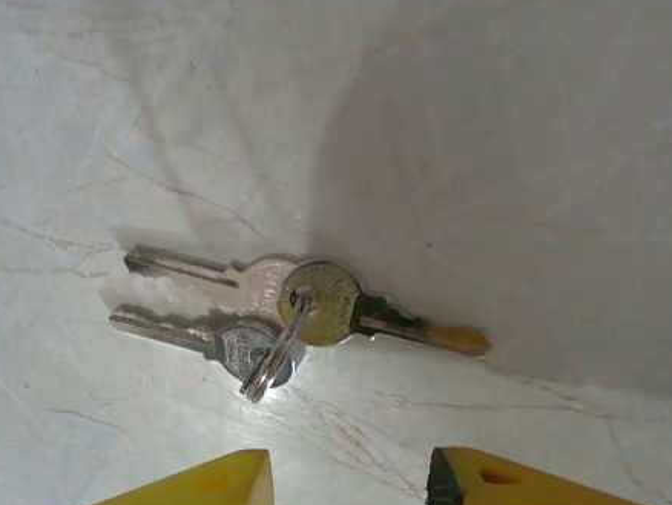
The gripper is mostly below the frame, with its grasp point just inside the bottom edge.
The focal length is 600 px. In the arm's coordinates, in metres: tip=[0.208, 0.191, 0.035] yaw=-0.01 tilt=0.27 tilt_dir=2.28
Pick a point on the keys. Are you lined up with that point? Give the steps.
Keys: at (272, 304)
Spot straight below the gripper: (375, 399)
Gap right in the image ≈ -0.020 m
Gap up in the image ≈ 0.019 m
Image right, in the arm's axes = (cos(yaw), sin(yaw)) = (cos(-0.01), sin(-0.01)) = (1.000, -0.010)
Image up, in the arm's axes = (-sin(yaw), cos(yaw)) = (0.010, 1.000)
Move = gap right * image right + gap up * image up = -0.020 * (1.000, -0.010) + 0.019 * (0.010, 1.000) = (-0.020, 0.019) m
Goal = tip + move = (0.208, 0.191) + (-0.020, 0.019) = (0.188, 0.210) m
Length of the move = sqrt((-0.020)^2 + 0.019^2) = 0.028 m
Lined up (within 0.02 m)? 0.028 >= 0.02, so no
